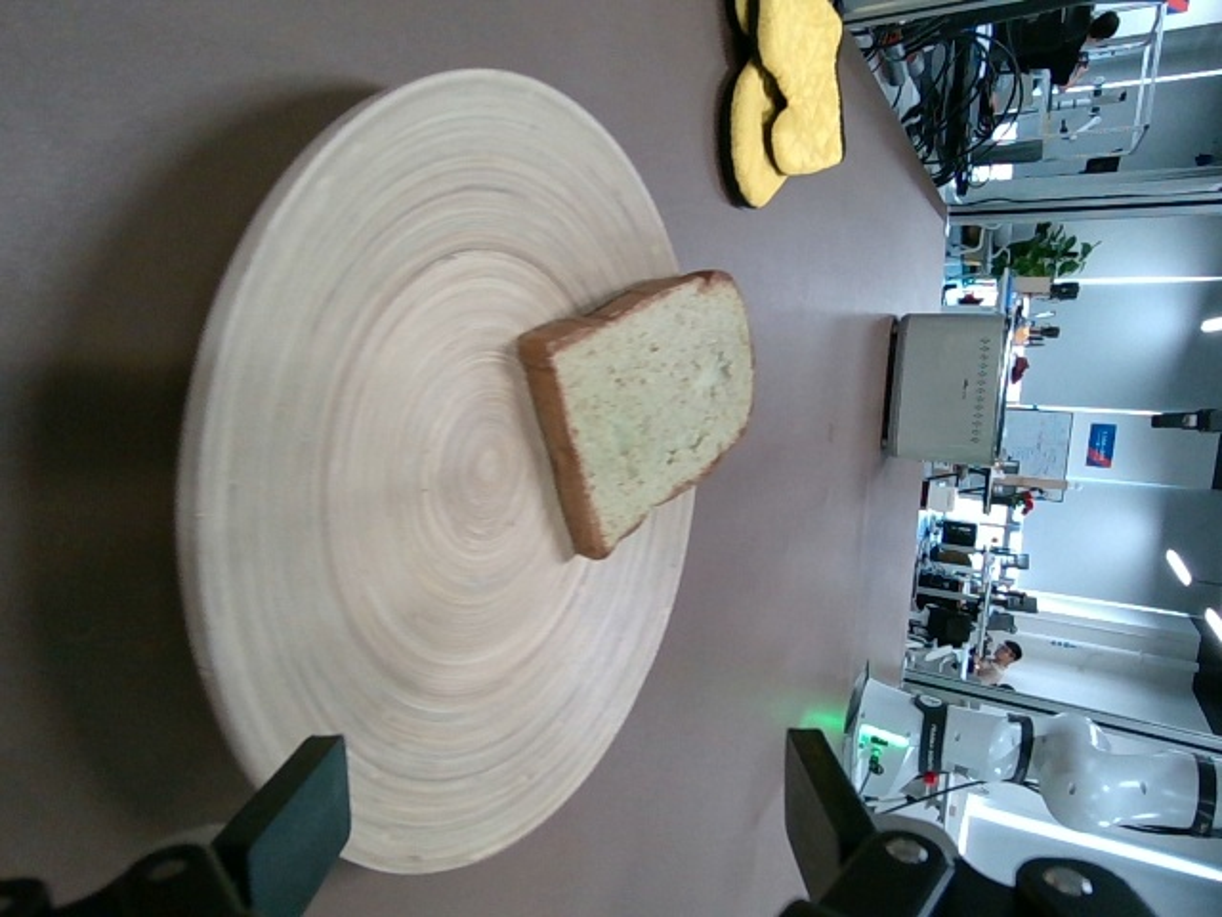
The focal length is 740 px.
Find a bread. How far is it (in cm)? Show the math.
Pixel: (642, 383)
Edge pixels: (622, 296), (676, 493)
Span in the image = sqrt((676 - 622)**2 + (493 - 296)**2) = 204 px
Real span ~ 10.8 cm
Depth = focal length * real span / span in the image = 740 * 10.8 / 204 = 39.2 cm
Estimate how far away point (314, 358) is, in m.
0.217
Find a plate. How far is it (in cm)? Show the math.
Pixel: (388, 591)
Edge pixels: (406, 86), (458, 866)
Span in the image = sqrt((458 - 406)**2 + (866 - 86)**2) = 782 px
Real span ~ 26.8 cm
Depth = focal length * real span / span in the image = 740 * 26.8 / 782 = 25.4 cm
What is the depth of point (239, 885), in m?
0.111
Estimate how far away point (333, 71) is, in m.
0.242
